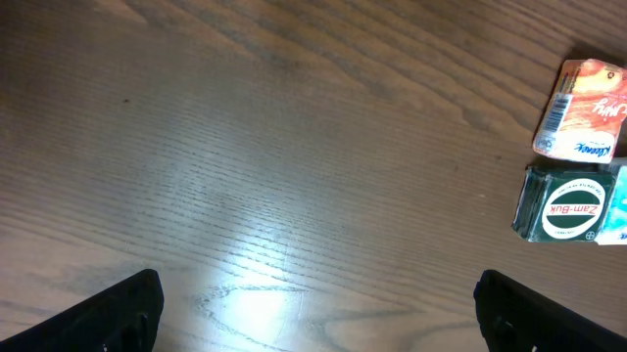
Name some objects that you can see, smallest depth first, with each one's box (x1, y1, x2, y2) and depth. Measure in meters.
- orange Kleenex tissue pack: [533, 60, 627, 163]; 0.235 m
- green Zam-Buk box: [512, 167, 614, 242]; 0.263 m

